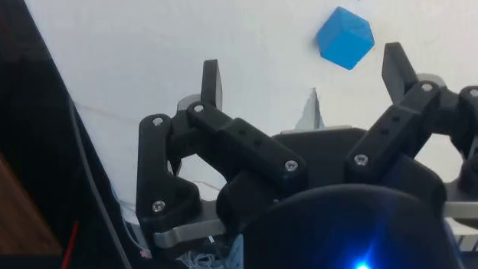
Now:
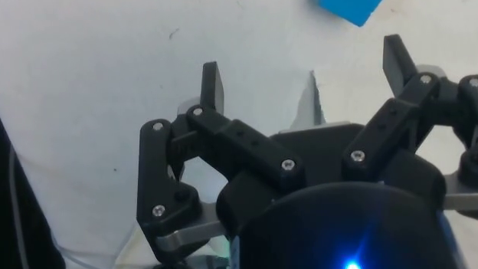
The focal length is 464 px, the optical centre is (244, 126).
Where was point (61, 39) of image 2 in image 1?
[129, 66]
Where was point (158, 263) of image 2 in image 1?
hidden
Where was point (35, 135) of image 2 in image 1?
[105, 127]
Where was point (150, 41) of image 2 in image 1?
[195, 68]
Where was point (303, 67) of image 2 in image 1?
[305, 85]
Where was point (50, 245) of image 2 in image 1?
[112, 198]
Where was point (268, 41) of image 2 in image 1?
[282, 68]
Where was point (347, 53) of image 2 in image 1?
[340, 75]
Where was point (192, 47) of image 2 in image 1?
[226, 71]
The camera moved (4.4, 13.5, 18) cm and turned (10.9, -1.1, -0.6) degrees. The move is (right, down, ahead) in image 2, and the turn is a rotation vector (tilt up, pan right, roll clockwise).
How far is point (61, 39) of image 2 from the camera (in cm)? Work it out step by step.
Match in image 1: (129, 66)
Lens distortion: small
Corrected for the turn = (129, 66) rotated by (-10.9, 1.1, 0.6) degrees = (139, 154)
Shift in y = 154 − 39 = 115 px
Pixels from centre = 154 − 126 = 28 px
Depth = (focal length × move down − pixels from centre × move ahead) / shift = (464 × 13.5 − 28 × 18) / 115 = (6264 − 504) / 115 = 5760 / 115 = 50.1 cm
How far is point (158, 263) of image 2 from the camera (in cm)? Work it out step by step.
Match in image 1: hidden, so can't triangulate
Depth ≈ 68.6 cm
